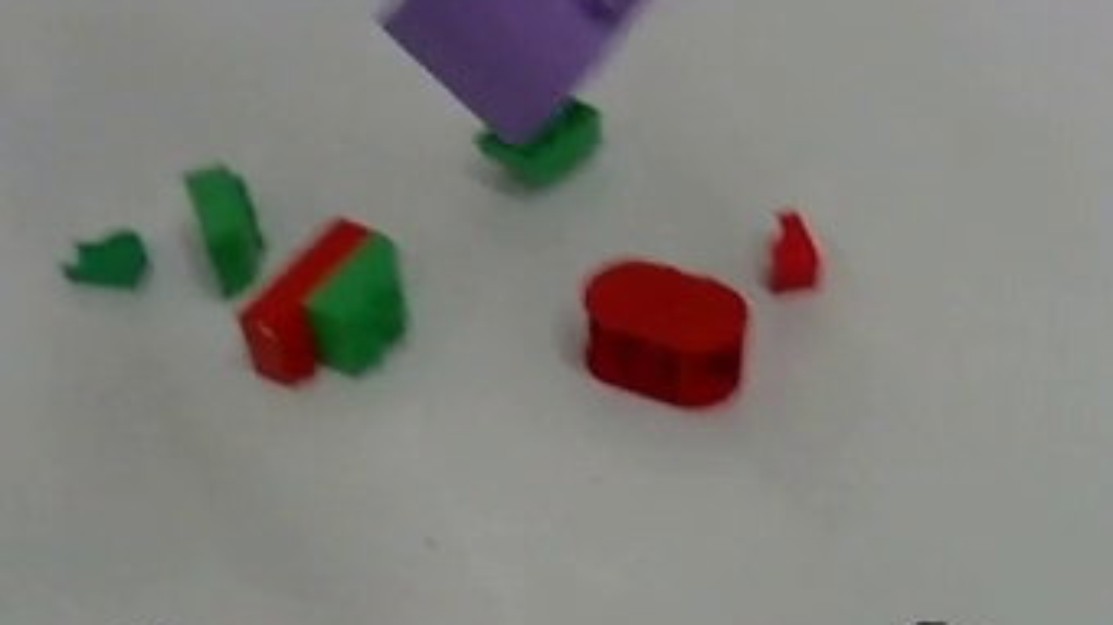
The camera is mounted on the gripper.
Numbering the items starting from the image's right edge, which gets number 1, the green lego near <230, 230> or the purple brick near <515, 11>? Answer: the purple brick
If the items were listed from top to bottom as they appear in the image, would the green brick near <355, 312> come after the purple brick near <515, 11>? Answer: yes
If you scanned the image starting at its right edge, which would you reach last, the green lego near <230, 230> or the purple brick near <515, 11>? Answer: the green lego
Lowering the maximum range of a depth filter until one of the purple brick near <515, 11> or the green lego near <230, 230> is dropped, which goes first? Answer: the green lego
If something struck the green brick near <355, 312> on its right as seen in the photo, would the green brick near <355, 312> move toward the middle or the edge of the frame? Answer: the edge
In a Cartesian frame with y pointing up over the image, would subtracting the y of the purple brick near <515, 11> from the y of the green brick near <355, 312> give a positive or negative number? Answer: negative
